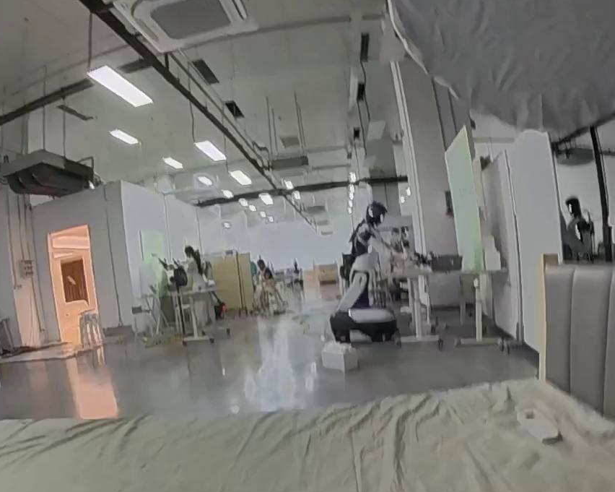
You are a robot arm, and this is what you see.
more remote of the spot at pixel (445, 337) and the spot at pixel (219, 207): the spot at pixel (219, 207)
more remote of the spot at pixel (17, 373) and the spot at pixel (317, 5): the spot at pixel (317, 5)
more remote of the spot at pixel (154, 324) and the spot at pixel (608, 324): the spot at pixel (154, 324)
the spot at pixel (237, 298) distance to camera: 7.44 m
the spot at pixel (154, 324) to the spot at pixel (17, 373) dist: 2.54 m
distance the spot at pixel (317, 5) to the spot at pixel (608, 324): 6.76 m
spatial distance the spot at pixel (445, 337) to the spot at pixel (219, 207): 5.27 m
